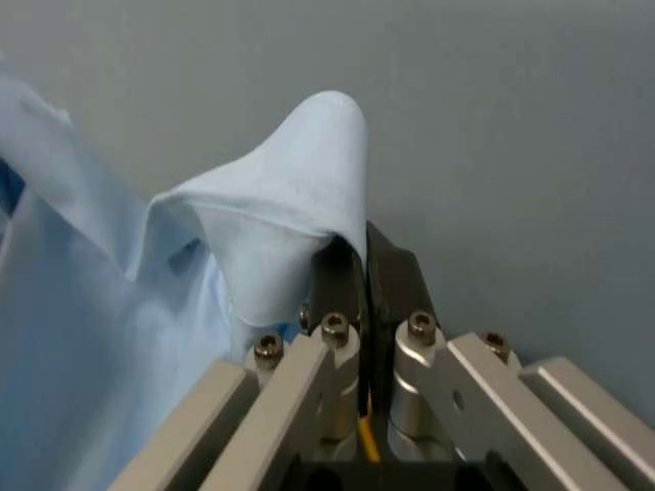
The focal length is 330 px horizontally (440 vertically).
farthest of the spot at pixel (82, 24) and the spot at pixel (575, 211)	the spot at pixel (82, 24)
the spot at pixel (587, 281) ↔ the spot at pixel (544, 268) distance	4.1 cm
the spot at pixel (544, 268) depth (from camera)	35.6 cm
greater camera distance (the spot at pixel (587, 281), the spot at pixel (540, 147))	the spot at pixel (587, 281)
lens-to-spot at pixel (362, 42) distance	31.1 cm
